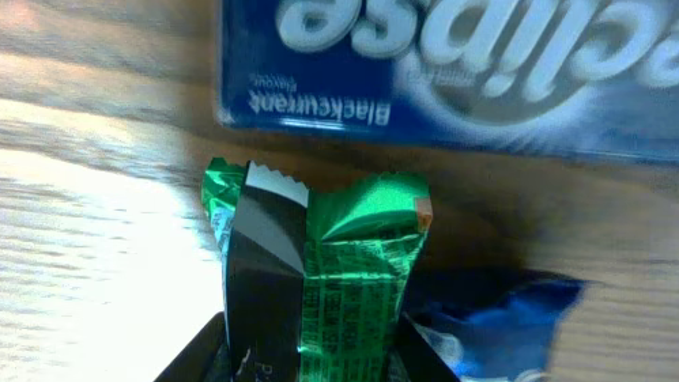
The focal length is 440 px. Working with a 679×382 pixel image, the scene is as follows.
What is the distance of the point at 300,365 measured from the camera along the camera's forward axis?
0.254 feet

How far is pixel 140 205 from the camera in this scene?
9.5 centimetres

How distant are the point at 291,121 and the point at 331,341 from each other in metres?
0.04

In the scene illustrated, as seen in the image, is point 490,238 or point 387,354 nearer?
point 387,354

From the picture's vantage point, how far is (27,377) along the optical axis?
0.11 meters

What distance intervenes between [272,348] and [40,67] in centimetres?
7.1

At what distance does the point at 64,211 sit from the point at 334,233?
0.211 feet

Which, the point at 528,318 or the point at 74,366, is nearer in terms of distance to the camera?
the point at 528,318

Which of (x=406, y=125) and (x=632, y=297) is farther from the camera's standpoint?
(x=632, y=297)

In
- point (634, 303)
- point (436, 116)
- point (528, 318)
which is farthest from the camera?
point (634, 303)

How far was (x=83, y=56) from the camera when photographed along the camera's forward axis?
0.08 m

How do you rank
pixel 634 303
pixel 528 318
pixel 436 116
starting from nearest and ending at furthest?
pixel 436 116 < pixel 528 318 < pixel 634 303

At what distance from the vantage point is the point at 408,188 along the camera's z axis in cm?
7.7

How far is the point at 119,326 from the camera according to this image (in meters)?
0.11

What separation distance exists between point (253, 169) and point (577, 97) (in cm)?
5.2

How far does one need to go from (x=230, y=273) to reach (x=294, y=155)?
0.098 ft

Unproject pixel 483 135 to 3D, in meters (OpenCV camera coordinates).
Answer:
(0.021, -0.008, 0.068)

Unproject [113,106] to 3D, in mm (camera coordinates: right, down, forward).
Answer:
(-46, -17, 86)

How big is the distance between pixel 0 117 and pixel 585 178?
0.12 meters

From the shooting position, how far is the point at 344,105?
6.5 cm

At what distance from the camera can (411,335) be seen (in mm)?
82

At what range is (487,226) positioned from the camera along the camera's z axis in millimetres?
100

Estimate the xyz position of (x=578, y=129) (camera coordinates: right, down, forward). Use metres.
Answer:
(0.036, -0.009, 0.068)
